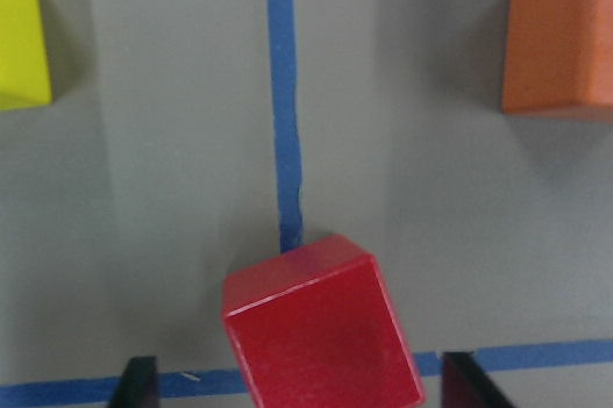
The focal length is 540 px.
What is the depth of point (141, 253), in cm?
20.5
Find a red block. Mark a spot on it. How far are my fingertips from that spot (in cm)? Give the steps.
Where the fingertips would meet: at (296, 373), depth ≈ 16.0 cm
Red block: at (327, 364), depth ≈ 16.0 cm
Ahead = object depth − fingertip depth = 16.0 − 16.0 = 0.0 cm
Right of the fingertips ≈ 0.9 cm
Down from the fingertips ≈ -0.3 cm
Distance = √(ahead² + right² + down²) = √(0.0² + 0.9² + (-0.3)²) = 0.9 cm
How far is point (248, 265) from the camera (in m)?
0.21
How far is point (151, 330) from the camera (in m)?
0.21
